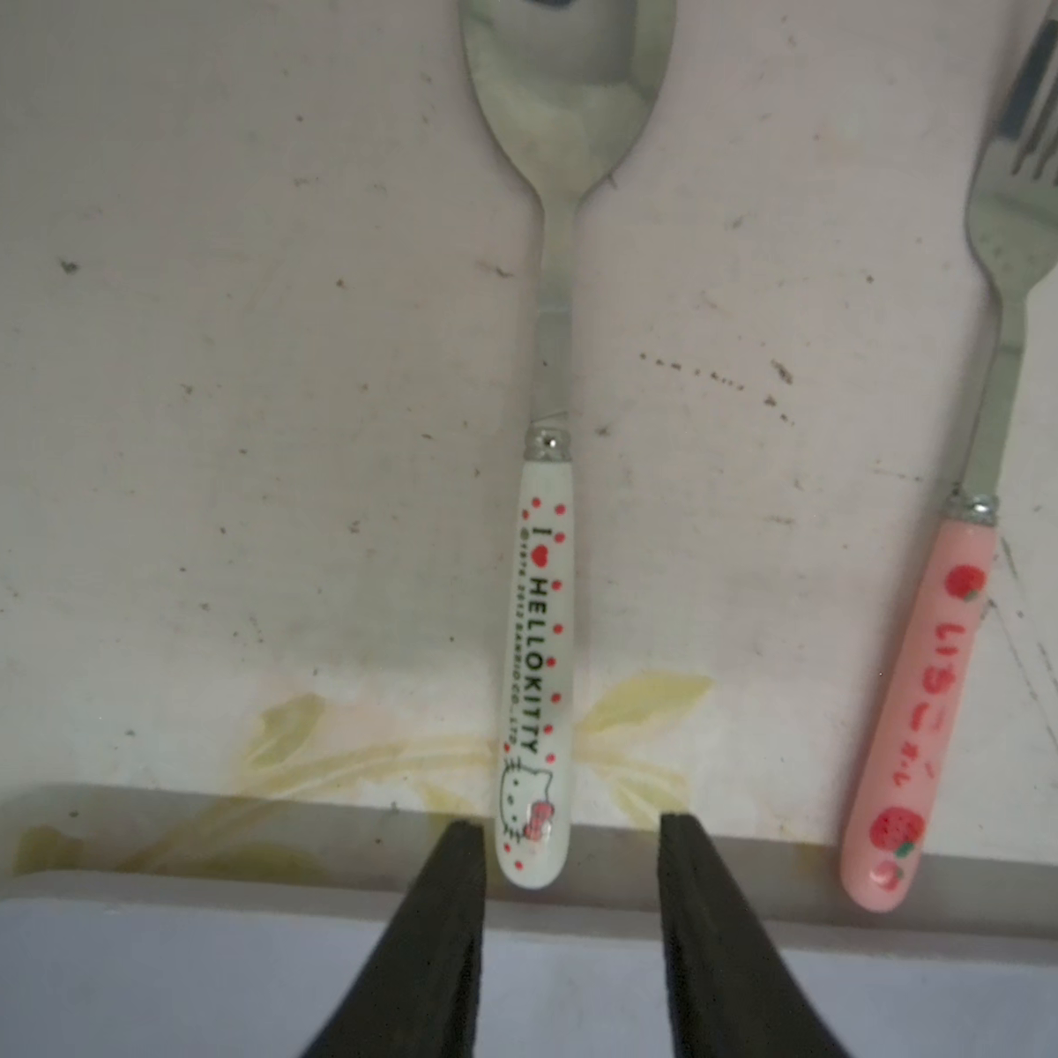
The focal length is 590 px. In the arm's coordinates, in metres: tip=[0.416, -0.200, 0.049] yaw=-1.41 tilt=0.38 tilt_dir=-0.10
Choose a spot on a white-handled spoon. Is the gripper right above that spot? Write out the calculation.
White-handled spoon: pixel (539, 659)
Going straight down, the gripper lands at: (562, 777)
Error right in the image ~ -0.004 m
Error up in the image ~ 0.023 m
Image right, in the arm's axes = (cos(yaw), sin(yaw)) = (cos(-1.41), sin(-1.41)) = (0.160, -0.987)
Image up, in the arm's axes = (-sin(yaw), cos(yaw)) = (0.987, 0.160)
Move = error right * image right + error up * image up = -0.004 * (0.160, -0.987) + 0.023 * (0.987, 0.160) = (0.022, 0.008) m
New position = tip + move = (0.416, -0.200) + (0.022, 0.008) = (0.438, -0.192) m
Distance to move = sqrt(0.022**2 + 0.008**2) = 0.023 m
Lined up (within 0.02 m)? 0.023 >= 0.02, so no
